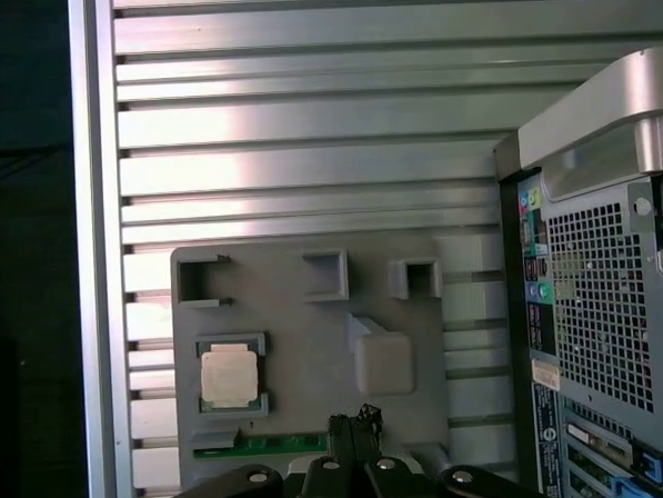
In this photo, of the spot at pixel column 223, row 338 and the spot at pixel column 39, row 272, the one closer to the camera is the spot at pixel column 223, row 338.
From the viewpoint of this photo, the spot at pixel column 393, row 10 is 37.8 cm away.
Between the spot at pixel column 631, row 65 and the spot at pixel column 490, row 138, the one that comes first in depth is the spot at pixel column 631, row 65.
Measured from the camera, the spot at pixel column 434, row 201 is 37.1 cm away.
The depth at the spot at pixel column 412, row 163 is 37.1 cm.
Going straight from the spot at pixel column 490, row 138 to the spot at pixel column 631, row 65 covers 16.4 cm.
